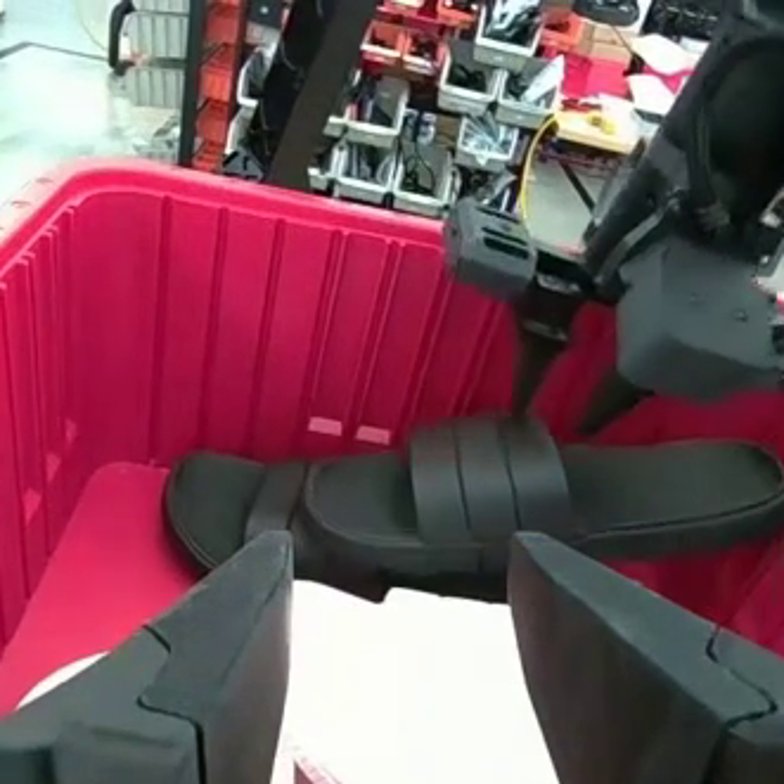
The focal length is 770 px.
What advance is still needed to bring the fingertips level with the pink slide at [392, 709] in cm?
=> 15.2 cm.
